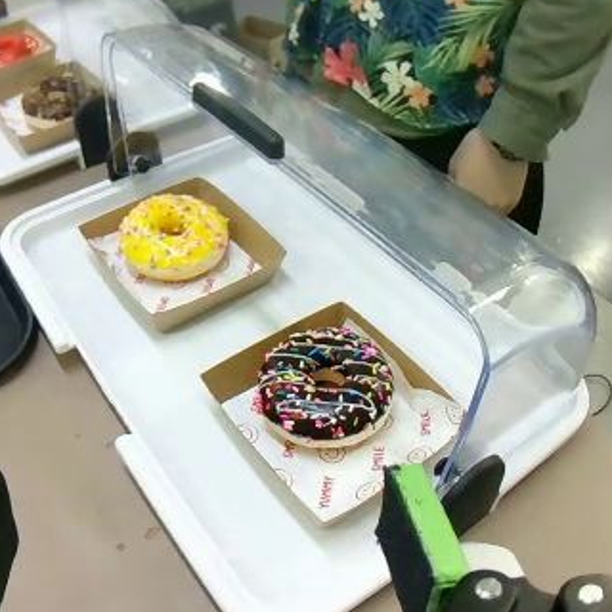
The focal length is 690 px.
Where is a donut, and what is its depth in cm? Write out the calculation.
Pixel: (326, 383)
Endpoints: (257, 387), (393, 387)
Apparent span = 393 - 257 = 136 px
True span ~ 9.2 cm
Distance from the camera = focal length * true span / apparent span = 690 * 9.2 / 136 = 46.7 cm
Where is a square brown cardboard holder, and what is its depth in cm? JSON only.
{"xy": [249, 236], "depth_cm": 60.4}
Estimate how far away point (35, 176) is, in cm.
73.0
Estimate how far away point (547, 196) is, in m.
1.938
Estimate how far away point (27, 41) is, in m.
0.921
